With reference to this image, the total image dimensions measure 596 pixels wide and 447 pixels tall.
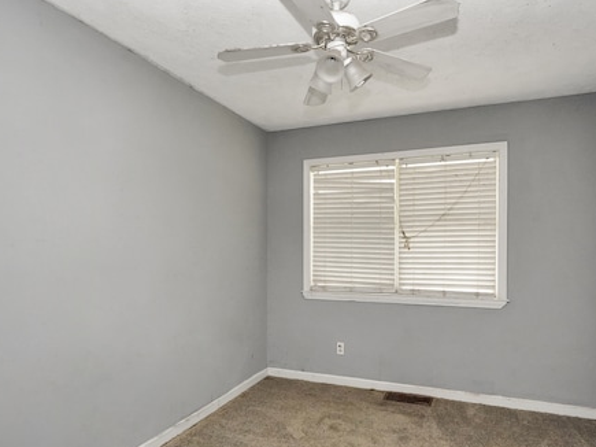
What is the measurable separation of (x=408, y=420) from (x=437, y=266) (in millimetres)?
1307

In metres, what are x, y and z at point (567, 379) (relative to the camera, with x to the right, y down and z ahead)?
(2.16, 1.24, 3.05)

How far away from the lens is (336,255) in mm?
3910

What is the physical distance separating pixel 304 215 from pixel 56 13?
99.5 inches

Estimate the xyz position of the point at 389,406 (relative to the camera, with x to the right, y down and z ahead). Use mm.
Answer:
(774, 1537, 3241)

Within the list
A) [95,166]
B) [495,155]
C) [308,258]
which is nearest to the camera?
[95,166]

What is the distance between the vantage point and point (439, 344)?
11.3 ft

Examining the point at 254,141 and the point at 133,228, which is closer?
the point at 133,228

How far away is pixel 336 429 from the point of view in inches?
112

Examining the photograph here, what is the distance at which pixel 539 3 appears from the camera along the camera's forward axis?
1966mm

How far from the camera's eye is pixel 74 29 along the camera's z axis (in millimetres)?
2185

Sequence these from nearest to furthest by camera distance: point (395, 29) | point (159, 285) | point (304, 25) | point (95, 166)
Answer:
1. point (395, 29)
2. point (304, 25)
3. point (95, 166)
4. point (159, 285)

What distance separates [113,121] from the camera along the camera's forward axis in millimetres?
2397

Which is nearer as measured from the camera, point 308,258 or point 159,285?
point 159,285

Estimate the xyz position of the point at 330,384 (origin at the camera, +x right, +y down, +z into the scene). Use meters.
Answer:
(0.32, 1.56, 3.76)

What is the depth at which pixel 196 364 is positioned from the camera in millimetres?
3034

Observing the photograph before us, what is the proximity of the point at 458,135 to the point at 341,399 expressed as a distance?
2.54 meters

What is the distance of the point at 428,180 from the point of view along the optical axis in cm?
356

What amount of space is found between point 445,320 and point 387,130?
71.1 inches

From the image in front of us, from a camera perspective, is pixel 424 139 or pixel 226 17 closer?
pixel 226 17

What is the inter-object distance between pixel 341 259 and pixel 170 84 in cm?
216

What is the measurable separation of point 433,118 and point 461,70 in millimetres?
826

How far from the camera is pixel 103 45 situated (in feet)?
7.71
